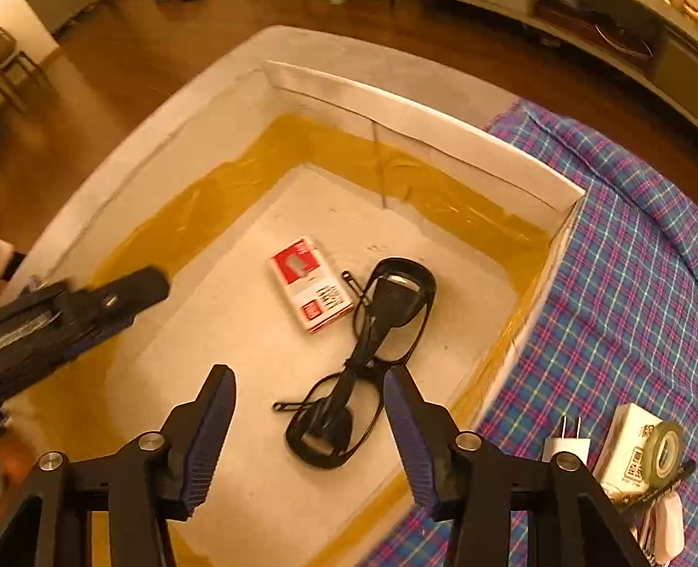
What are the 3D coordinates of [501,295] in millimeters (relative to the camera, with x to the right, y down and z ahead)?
(112, 9, 244)

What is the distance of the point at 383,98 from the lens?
17.7 cm

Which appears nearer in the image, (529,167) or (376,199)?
(529,167)

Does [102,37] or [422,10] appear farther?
[102,37]

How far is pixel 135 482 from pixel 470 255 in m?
0.246

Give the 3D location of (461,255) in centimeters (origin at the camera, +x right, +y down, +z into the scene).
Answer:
(8.5, -2.1, 25.8)

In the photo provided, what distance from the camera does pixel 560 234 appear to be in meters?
0.149

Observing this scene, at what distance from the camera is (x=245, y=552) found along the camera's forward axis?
0.634ft

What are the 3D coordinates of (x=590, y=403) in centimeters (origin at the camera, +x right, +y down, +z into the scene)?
(17.8, 8.5, 20.4)

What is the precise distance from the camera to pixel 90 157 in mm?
1171

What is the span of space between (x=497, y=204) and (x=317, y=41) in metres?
0.396

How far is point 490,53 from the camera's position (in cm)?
105.1

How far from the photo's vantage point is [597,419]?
0.198 m

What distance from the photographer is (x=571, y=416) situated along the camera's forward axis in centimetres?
20.3

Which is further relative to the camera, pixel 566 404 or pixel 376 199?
pixel 376 199

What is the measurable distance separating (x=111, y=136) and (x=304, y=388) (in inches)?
61.49

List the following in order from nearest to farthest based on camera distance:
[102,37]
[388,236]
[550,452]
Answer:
1. [550,452]
2. [388,236]
3. [102,37]

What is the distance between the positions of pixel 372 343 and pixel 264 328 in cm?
8.5

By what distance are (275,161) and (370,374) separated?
0.605 feet

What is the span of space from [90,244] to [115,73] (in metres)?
2.178

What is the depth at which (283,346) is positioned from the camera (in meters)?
0.252

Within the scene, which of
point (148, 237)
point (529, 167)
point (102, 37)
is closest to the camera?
point (529, 167)

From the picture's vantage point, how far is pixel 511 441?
0.204m
